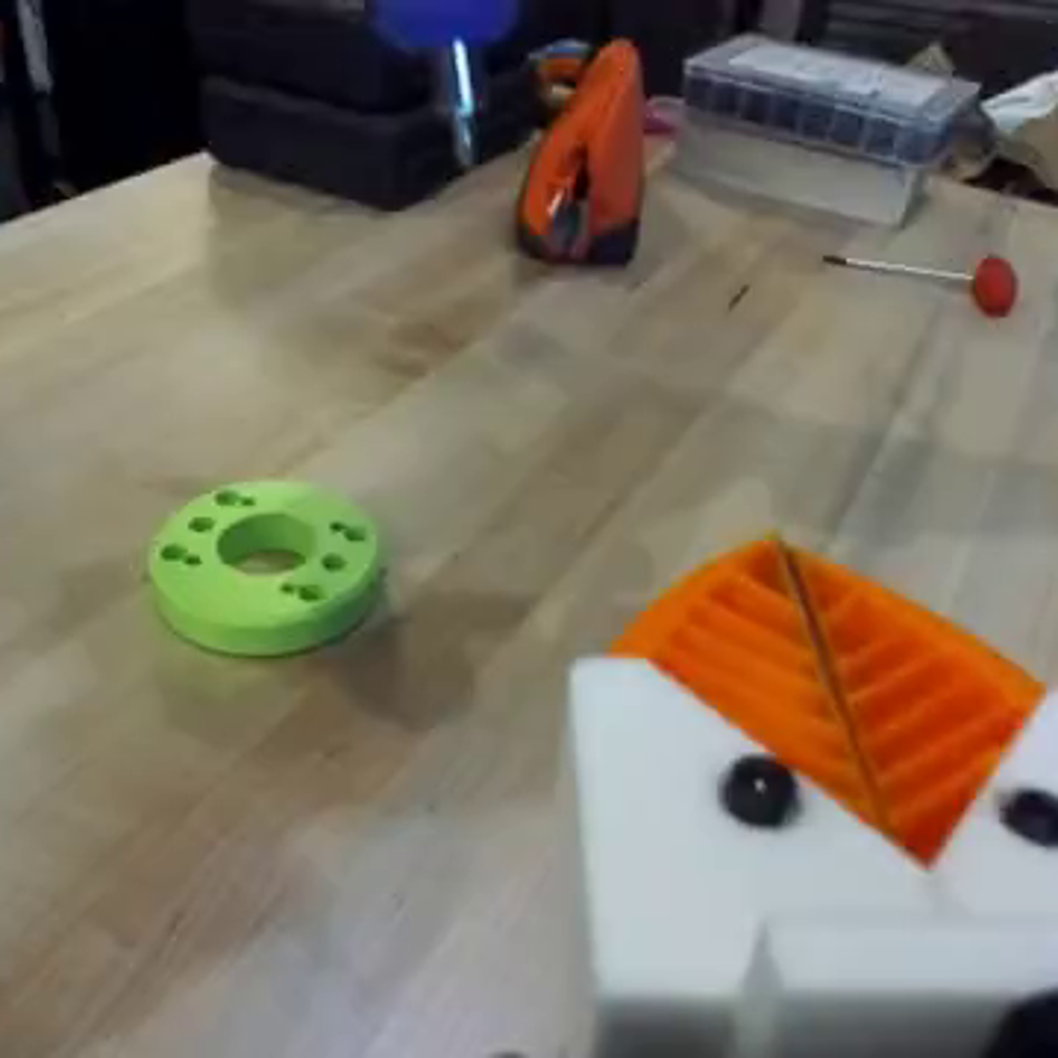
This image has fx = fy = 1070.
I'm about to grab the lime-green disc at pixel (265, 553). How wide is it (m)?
Roughly 0.086 meters.
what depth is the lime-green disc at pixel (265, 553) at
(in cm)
Somewhere near 43.6 centimeters.
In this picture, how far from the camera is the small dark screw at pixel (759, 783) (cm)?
Maybe 11.0 centimeters.
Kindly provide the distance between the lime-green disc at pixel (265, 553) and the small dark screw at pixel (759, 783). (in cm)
Around 35.1 centimeters, point to point.
